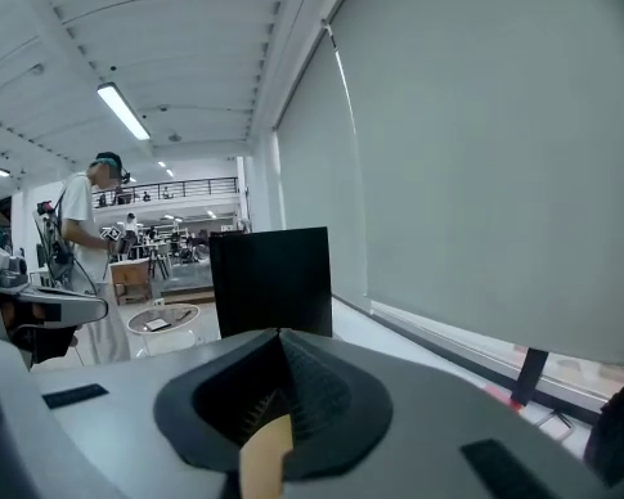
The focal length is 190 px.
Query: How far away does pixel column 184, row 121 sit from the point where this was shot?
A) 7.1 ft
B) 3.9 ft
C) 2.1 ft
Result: A) 7.1 ft
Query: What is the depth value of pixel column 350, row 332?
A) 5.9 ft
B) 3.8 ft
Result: B) 3.8 ft
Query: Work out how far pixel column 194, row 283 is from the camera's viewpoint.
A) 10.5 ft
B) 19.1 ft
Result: A) 10.5 ft
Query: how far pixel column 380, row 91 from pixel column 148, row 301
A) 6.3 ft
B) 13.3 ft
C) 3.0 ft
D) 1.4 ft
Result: B) 13.3 ft
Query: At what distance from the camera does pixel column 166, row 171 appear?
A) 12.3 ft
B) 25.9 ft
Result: A) 12.3 ft
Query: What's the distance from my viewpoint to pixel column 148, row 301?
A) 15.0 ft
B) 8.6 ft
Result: B) 8.6 ft
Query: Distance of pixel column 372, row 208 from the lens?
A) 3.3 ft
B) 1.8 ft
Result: A) 3.3 ft
